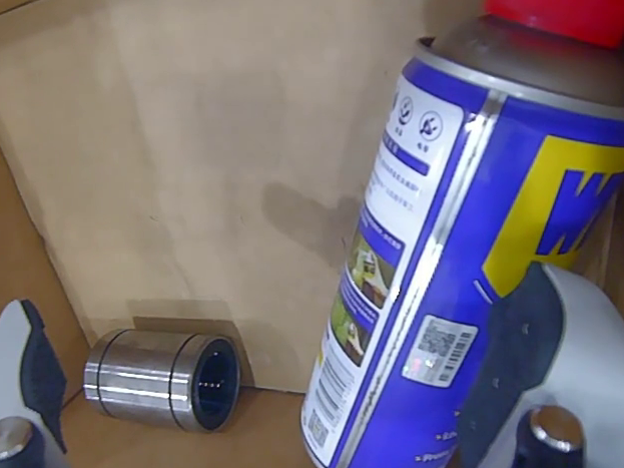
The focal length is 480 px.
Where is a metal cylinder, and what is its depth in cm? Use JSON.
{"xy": [149, 377], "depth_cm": 24.7}
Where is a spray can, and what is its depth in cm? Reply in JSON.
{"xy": [515, 130], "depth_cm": 10.3}
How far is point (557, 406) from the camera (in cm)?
7.5
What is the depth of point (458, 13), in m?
0.151
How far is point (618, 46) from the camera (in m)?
0.108
